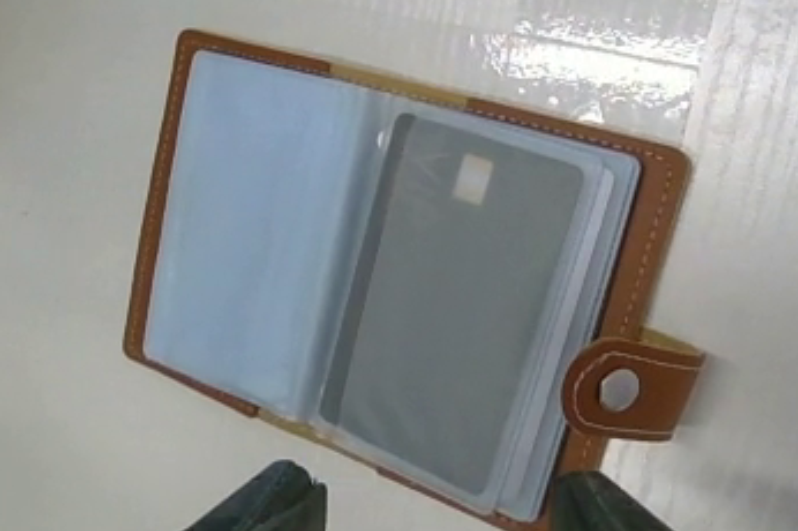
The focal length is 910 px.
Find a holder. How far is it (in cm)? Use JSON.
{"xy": [243, 218], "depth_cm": 25.5}
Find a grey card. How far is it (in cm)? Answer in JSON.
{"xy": [455, 298], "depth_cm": 22.8}
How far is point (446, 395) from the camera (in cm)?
23.2
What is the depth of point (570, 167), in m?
0.212
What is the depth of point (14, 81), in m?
0.294
